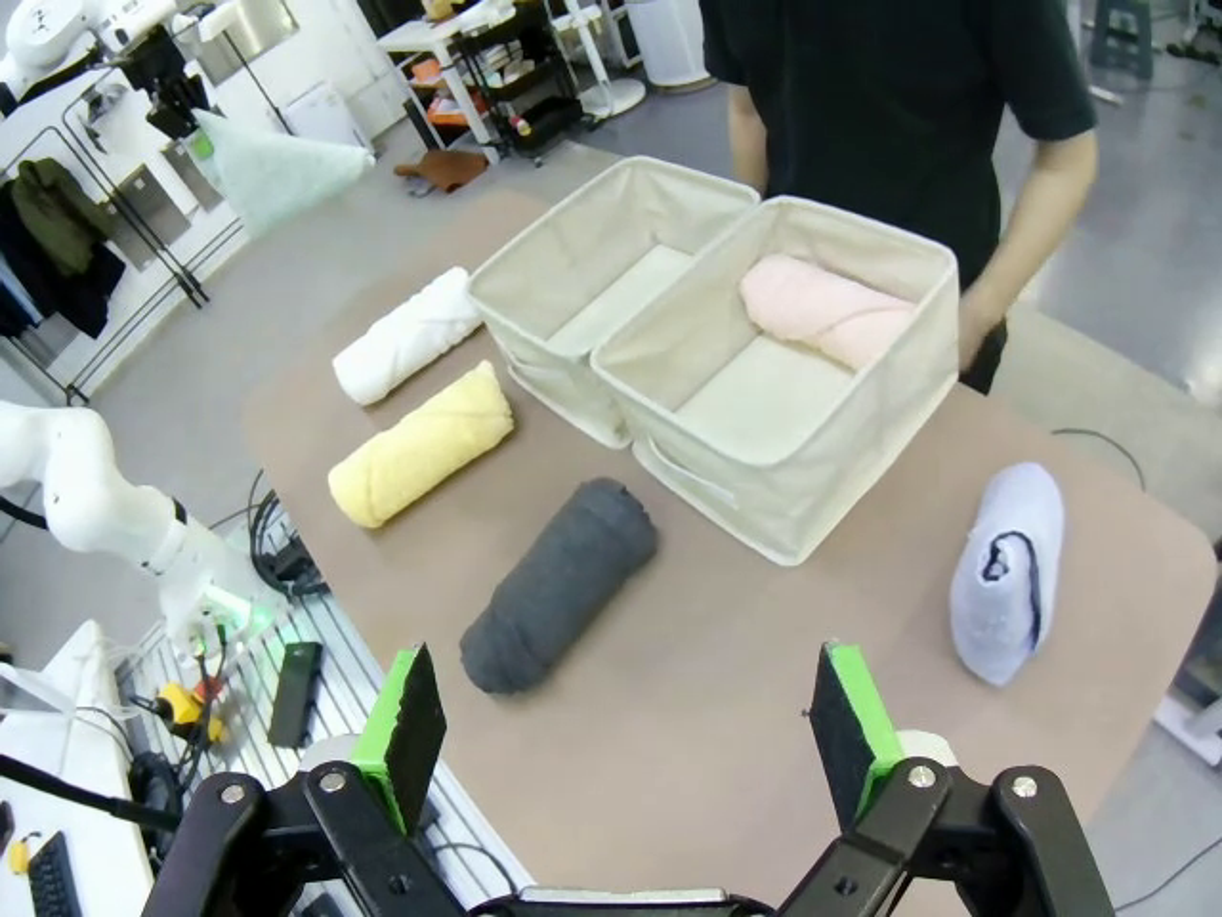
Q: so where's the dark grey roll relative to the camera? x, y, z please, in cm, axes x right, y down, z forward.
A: (-1.7, 5.6, 57.9)
